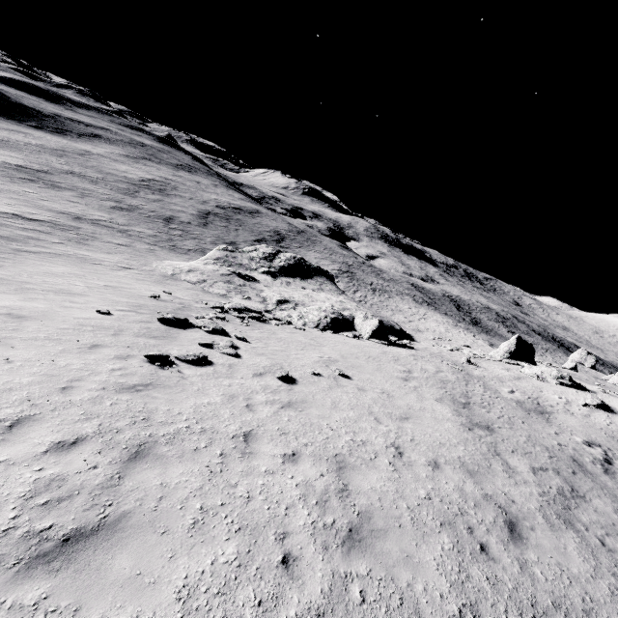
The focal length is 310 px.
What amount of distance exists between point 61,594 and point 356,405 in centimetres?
830

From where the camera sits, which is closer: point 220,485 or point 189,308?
point 220,485

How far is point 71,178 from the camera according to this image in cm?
5606

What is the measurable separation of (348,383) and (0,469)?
9812 mm

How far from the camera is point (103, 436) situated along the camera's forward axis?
18.8ft

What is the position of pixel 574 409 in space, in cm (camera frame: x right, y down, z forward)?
(1505, 573, 1755)

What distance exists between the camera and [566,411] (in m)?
16.8

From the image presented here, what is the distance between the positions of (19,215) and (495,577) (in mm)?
39694

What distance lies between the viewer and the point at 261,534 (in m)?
4.76

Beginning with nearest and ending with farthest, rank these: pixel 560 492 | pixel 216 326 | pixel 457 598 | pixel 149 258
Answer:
pixel 457 598 → pixel 560 492 → pixel 216 326 → pixel 149 258

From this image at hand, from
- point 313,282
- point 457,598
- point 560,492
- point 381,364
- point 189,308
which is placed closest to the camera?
point 457,598

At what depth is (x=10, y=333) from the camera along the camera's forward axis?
8711mm

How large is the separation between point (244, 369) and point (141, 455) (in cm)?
536

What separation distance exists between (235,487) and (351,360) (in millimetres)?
10822

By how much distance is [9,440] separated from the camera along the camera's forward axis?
16.6 feet

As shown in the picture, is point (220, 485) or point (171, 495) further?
point (220, 485)

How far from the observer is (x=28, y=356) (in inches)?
305

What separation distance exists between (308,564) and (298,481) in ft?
5.34

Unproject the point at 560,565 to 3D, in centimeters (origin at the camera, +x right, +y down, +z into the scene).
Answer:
(510, 520, 627)

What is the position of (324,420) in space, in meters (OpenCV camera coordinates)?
(0.45, 3.16, 8.74)

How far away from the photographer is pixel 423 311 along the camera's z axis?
208 ft

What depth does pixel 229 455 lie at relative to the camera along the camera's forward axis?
6.23 m

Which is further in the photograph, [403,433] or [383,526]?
[403,433]
